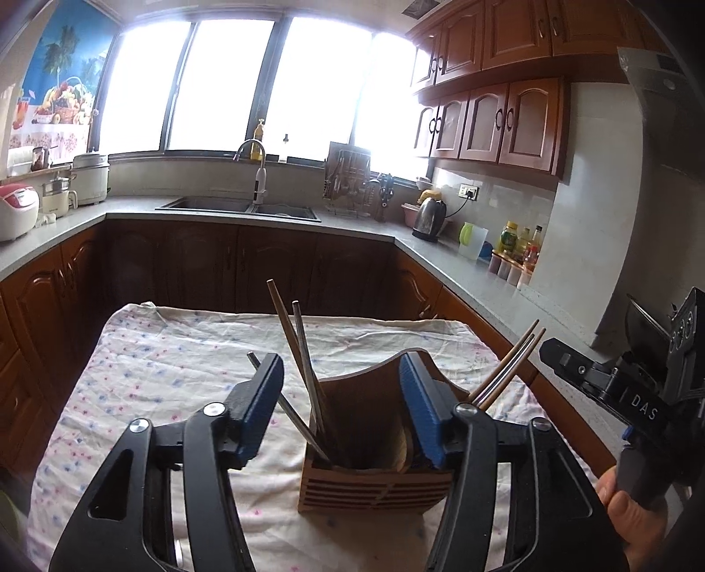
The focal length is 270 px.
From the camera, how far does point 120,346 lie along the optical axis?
342mm

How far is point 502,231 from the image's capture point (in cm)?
112.4

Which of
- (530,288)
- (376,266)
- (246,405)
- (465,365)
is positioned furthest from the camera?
(376,266)

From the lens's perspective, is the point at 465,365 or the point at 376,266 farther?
the point at 376,266

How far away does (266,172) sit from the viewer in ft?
4.972

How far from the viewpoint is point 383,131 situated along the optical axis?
1.722 metres

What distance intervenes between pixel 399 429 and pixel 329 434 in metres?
0.056

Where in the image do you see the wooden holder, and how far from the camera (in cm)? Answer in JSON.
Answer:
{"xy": [375, 480], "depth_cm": 16.8}

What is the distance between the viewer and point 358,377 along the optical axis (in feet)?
0.676

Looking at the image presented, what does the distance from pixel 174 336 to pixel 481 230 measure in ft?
4.169

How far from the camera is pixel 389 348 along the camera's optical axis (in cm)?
51.1

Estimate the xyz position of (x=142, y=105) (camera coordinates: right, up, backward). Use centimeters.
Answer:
(-142.2, 132.7, -122.4)

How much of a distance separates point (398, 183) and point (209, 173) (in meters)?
1.254

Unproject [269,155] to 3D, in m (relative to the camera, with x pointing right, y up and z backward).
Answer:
(-0.441, 0.844, -1.543)

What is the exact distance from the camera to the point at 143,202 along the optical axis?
3.809 feet

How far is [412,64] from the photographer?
1357 mm

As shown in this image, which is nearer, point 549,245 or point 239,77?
point 549,245

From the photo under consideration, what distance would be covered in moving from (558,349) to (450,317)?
0.724 metres

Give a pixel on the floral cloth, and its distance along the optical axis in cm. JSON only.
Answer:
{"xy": [176, 365], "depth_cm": 35.4}
